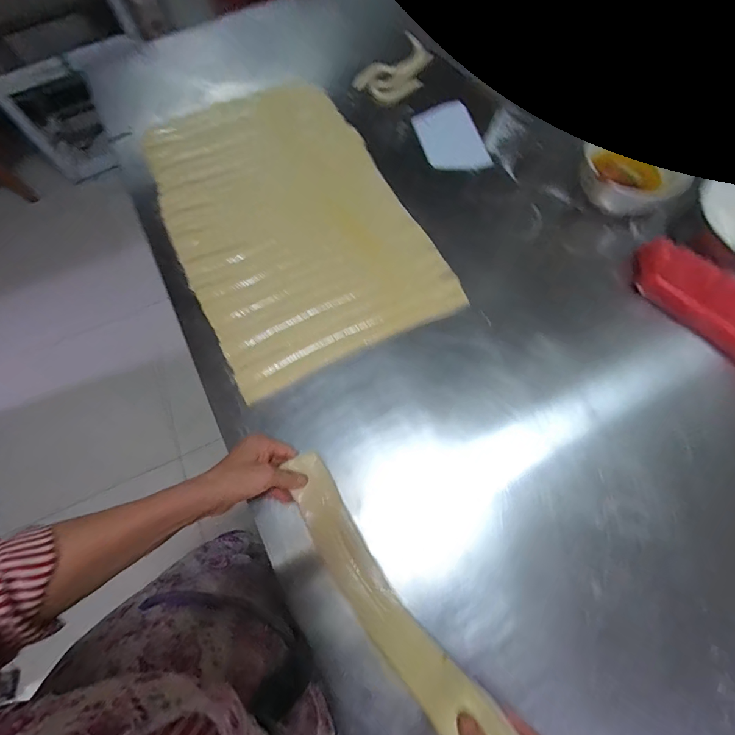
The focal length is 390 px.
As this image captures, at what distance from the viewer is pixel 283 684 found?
0.345 m

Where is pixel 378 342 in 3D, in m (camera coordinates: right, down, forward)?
(0.016, -0.037, 0.577)

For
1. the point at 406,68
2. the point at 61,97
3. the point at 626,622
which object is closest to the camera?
the point at 626,622

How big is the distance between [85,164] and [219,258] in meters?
1.897

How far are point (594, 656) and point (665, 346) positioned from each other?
430mm

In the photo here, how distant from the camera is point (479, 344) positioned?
0.555 meters

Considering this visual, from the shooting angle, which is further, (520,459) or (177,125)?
(177,125)

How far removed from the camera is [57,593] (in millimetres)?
307

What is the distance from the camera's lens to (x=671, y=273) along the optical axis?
58.2 cm

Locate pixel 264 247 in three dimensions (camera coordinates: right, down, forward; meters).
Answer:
(-0.166, -0.192, 0.634)

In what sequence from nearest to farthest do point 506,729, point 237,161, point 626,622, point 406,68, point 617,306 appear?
point 506,729 < point 626,622 < point 617,306 < point 237,161 < point 406,68

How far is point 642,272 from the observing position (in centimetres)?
61.0

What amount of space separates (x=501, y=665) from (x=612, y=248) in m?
0.619

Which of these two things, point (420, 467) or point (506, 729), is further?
point (420, 467)

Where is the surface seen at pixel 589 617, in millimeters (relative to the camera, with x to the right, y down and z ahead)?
(263, 295, 467)

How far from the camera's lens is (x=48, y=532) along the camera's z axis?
1.049 ft

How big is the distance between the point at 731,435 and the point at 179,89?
1252 mm

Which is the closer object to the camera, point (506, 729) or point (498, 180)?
point (506, 729)

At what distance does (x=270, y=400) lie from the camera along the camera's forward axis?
21.68 inches

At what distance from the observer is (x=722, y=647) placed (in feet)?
1.483

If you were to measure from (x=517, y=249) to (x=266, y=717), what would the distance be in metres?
0.673

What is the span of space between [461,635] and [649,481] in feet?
1.025

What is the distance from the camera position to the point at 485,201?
65.3 centimetres
